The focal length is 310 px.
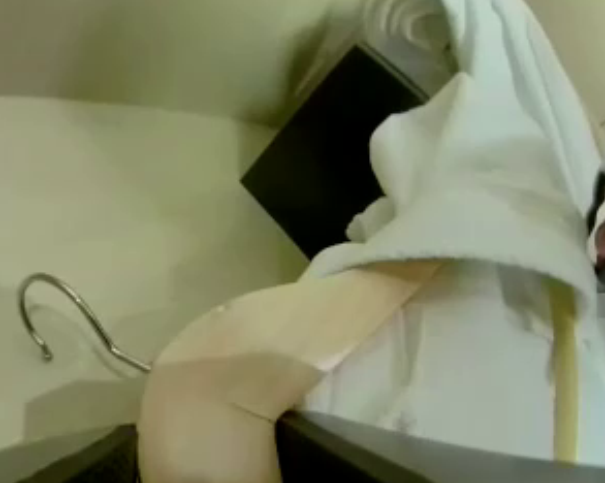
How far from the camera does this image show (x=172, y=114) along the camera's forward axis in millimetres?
328

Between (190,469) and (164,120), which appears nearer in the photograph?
(190,469)

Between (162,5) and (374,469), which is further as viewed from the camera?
(162,5)

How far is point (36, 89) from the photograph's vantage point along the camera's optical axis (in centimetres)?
18.0

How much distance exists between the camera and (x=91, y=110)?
0.23 m

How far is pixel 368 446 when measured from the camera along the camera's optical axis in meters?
0.07

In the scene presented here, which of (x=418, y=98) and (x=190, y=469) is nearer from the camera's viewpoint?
(x=190, y=469)

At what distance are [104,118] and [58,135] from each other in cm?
5.9

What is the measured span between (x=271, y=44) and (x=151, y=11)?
7.41 inches

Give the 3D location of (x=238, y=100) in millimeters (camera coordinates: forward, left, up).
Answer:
(413, 81, 199)

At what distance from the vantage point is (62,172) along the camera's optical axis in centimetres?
17.6

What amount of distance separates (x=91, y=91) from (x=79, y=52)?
0.144 feet

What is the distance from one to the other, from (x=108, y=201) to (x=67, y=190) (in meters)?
0.03

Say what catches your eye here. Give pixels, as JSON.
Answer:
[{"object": "dark box", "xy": [319, 174]}]

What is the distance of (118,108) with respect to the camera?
0.861 ft

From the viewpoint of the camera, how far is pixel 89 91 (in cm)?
22.6

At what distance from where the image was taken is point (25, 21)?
136mm

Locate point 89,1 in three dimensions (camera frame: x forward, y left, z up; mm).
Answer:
(165, 142, 186)
